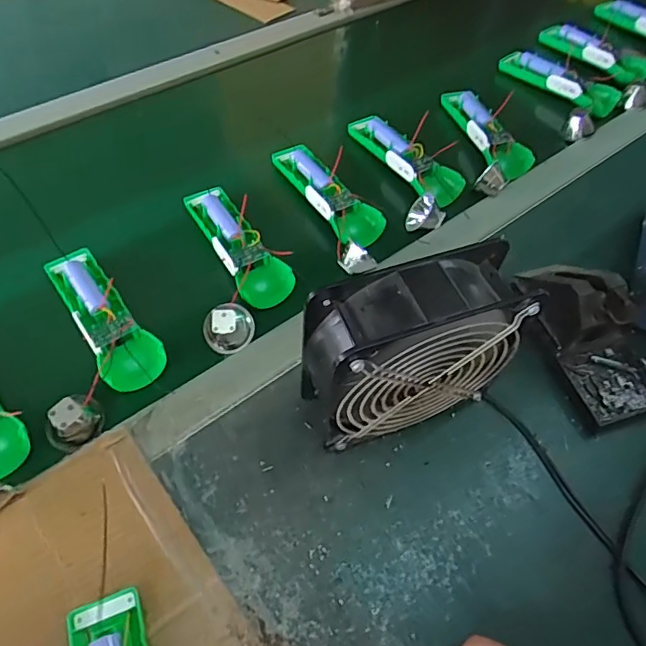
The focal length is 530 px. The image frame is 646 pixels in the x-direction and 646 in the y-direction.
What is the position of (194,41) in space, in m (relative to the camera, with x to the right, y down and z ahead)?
(-0.169, -0.369, 0.699)

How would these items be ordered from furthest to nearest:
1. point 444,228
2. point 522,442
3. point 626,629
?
point 444,228 > point 522,442 > point 626,629

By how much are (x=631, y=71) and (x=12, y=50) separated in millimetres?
767

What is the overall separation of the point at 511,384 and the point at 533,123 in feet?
1.124

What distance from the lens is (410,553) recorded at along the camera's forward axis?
0.374 meters

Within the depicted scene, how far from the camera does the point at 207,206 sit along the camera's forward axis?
1.699ft

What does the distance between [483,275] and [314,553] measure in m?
0.223

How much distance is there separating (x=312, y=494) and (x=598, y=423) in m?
0.231

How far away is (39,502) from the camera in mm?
371

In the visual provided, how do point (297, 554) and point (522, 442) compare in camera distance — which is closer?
point (297, 554)

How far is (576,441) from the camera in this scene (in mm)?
420

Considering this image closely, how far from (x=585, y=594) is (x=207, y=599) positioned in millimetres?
253

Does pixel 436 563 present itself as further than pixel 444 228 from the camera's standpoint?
No

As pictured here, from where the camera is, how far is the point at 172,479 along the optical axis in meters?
0.391

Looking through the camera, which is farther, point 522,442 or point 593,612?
point 522,442

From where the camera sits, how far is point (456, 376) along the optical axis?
0.374 meters

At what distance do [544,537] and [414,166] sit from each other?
0.357 metres

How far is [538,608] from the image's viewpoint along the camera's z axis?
35.6 cm

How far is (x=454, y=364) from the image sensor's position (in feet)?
1.166

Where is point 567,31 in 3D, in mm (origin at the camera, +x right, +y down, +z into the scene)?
(279, -332, 607)

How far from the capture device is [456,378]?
377mm

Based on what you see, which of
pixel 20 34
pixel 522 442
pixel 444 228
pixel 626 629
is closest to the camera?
pixel 626 629

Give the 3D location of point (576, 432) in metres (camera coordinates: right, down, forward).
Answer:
(0.202, 0.088, 0.426)
